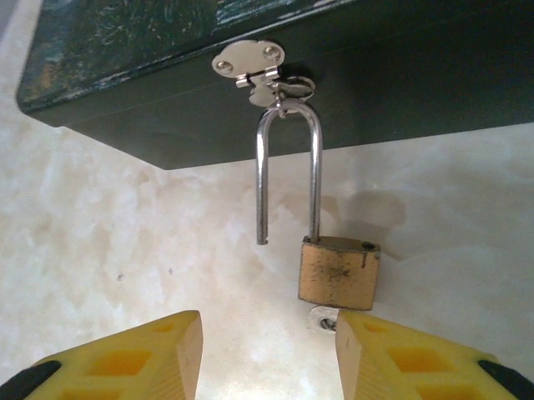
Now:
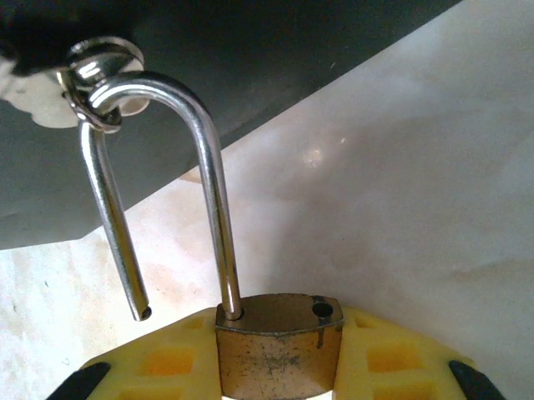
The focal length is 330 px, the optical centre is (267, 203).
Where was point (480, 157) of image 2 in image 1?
out of view
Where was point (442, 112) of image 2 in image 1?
out of view
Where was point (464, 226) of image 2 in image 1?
out of view
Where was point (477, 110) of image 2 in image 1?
out of view
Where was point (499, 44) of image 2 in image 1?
out of view
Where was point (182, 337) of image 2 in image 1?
on the gripper
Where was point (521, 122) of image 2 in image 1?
out of view
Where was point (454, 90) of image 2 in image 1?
out of view
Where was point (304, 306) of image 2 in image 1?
on the gripper
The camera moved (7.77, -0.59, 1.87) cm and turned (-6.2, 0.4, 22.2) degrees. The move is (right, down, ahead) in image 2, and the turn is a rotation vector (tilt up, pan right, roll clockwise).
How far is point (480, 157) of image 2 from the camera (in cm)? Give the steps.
Same point in image 1: out of view, so can't triangulate
Estimated depth ≈ 7.6 cm
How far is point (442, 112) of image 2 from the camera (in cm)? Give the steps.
Same point in image 1: out of view, so can't triangulate
Estimated depth ≈ 7.9 cm
